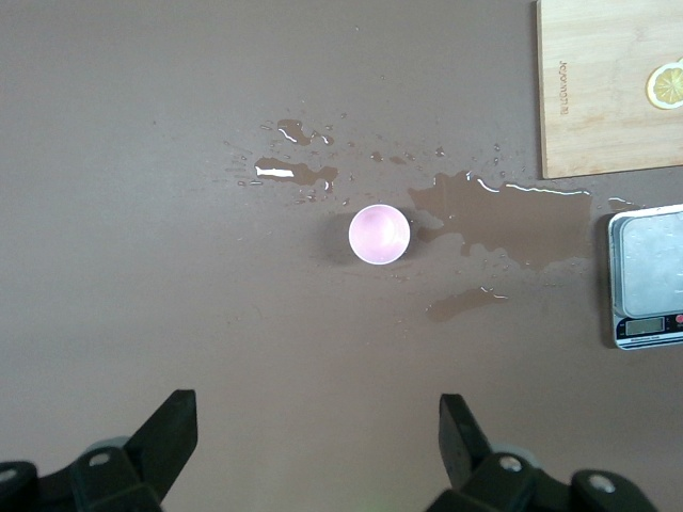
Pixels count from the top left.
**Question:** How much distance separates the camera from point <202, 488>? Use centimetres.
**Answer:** approximately 67.5cm

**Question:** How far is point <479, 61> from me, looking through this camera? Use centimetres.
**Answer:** approximately 56.8cm

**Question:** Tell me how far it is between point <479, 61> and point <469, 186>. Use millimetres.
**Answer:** approximately 171mm

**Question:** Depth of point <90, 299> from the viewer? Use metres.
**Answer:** approximately 0.631m

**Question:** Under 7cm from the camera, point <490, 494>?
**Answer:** no

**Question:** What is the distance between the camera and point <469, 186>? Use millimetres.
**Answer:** approximately 594mm

